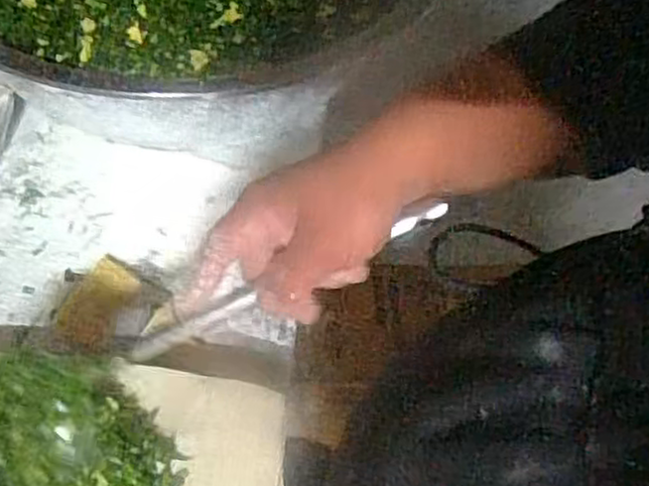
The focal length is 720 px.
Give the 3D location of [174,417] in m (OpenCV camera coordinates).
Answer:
(-0.109, 0.124, 0.517)

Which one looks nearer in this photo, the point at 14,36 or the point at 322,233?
the point at 322,233

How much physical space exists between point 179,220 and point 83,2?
0.236 metres

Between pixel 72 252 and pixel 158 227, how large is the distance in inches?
3.22

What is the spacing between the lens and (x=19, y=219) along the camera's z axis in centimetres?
66.3

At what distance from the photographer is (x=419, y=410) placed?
0.460m

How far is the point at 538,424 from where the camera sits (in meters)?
0.449

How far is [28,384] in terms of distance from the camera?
0.436m

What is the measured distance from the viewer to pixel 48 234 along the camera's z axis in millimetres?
660

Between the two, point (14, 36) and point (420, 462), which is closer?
point (420, 462)

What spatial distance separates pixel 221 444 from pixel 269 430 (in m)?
0.036

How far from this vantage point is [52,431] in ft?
1.469

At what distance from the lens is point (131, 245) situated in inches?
26.14

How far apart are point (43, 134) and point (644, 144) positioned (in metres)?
0.546

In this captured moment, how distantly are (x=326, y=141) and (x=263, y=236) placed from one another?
0.338 meters

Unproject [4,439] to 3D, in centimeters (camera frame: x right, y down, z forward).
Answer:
(-19.5, 11.9, 42.9)

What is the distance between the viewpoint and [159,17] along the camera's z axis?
710mm

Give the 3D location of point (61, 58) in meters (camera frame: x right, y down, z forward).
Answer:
(-0.242, -0.170, 0.634)

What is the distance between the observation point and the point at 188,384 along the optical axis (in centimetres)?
53.2

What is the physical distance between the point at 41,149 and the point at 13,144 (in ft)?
0.097
